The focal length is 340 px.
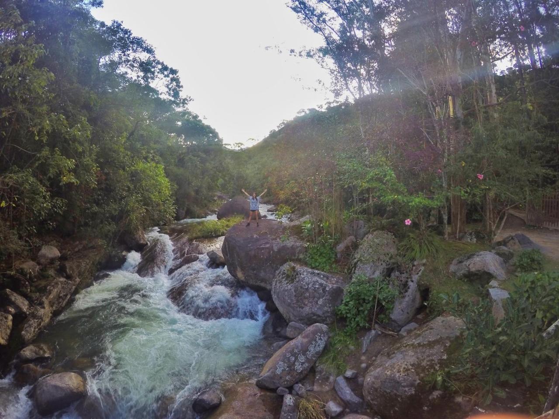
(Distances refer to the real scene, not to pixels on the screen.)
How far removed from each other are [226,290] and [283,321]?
227cm

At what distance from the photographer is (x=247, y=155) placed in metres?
47.6

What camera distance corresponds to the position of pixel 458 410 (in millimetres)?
4102

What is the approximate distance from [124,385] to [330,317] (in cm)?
418

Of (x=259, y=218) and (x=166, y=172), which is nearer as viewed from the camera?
(x=259, y=218)

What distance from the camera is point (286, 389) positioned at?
5688 mm

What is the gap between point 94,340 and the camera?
7.87m

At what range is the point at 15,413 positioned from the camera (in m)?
5.72

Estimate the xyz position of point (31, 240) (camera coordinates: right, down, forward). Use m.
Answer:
(-7.39, 0.93, 10.02)

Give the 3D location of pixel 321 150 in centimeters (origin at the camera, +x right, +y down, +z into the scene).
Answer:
(137, -192, 1101)

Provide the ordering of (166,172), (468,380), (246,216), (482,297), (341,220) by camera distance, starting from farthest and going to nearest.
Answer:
(166,172), (246,216), (341,220), (482,297), (468,380)

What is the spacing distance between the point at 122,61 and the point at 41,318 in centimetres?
1367

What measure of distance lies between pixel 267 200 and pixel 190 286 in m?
20.4

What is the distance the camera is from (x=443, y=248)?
7199 mm

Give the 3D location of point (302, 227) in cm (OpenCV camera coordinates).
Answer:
(67, 51, 963)

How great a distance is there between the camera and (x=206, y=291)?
9898 millimetres

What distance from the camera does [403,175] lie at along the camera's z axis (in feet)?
25.3

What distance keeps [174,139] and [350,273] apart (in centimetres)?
2656

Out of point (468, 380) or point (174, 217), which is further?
point (174, 217)

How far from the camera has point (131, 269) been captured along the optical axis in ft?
43.0

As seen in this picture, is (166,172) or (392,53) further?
(166,172)

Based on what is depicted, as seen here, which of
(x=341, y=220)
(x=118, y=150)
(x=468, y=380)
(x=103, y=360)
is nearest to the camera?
(x=468, y=380)

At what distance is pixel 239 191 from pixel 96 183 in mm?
23201
